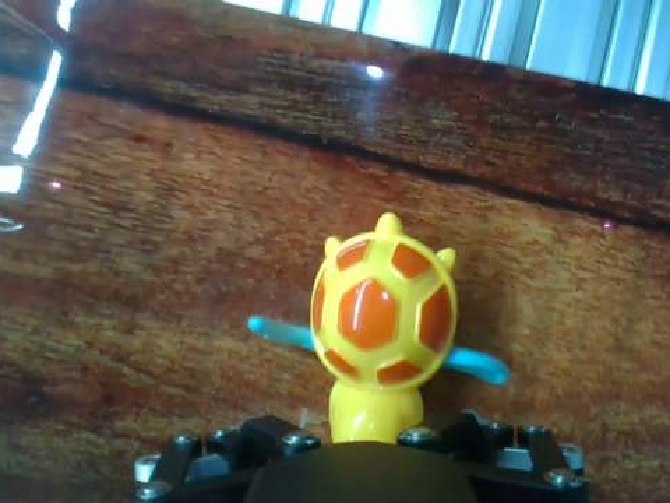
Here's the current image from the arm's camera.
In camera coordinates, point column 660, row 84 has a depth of 31 centimetres.
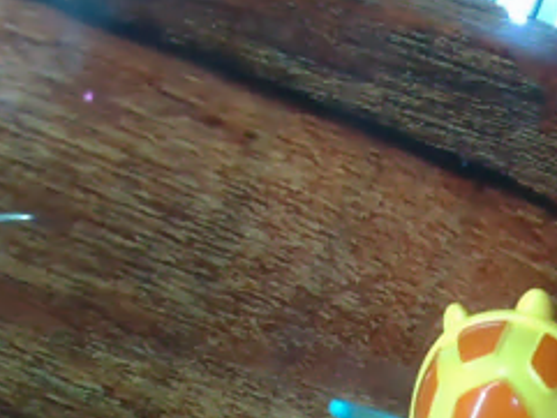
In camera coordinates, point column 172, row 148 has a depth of 36 centimetres.
